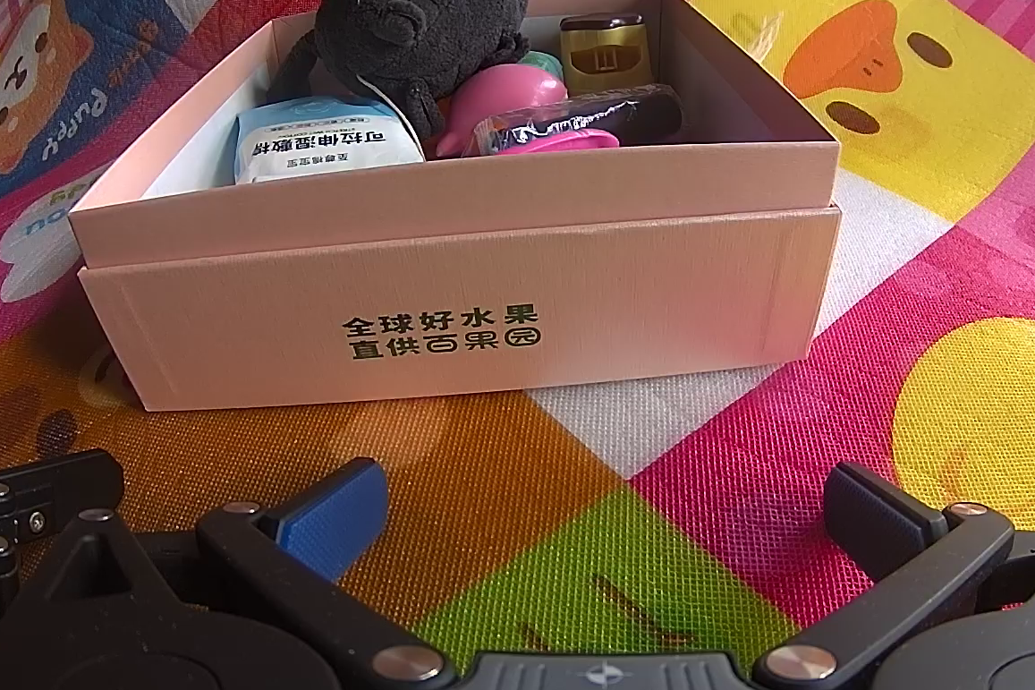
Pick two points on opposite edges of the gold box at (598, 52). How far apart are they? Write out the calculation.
Physical span: about 3.9 cm
Edges: (561, 58), (649, 46)
Apparent span = sqrt((649 - 561)^2 + (58 - 46)^2) = 89 px
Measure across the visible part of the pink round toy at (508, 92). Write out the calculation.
Physical span: about 4.6 cm
Edges: (443, 130), (546, 71)
Apparent span = sqrt((546 - 443)^2 + (130 - 71)^2) = 119 px
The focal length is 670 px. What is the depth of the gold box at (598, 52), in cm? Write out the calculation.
Distance = focal length * physical span / apparent span = 670 * 3.9 / 89 = 29.4 cm
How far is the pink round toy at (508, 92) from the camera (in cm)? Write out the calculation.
Distance = focal length * physical span / apparent span = 670 * 4.6 / 119 = 25.9 cm
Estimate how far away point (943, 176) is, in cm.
28.9
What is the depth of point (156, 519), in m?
0.140
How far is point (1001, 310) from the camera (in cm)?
21.2
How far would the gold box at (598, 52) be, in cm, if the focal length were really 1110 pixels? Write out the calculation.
Distance = focal length * physical span / apparent span = 1110 * 3.9 / 89 = 48.6 cm
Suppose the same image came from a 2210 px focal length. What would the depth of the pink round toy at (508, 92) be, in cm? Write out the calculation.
Distance = focal length * physical span / apparent span = 2210 * 4.6 / 119 = 85.4 cm
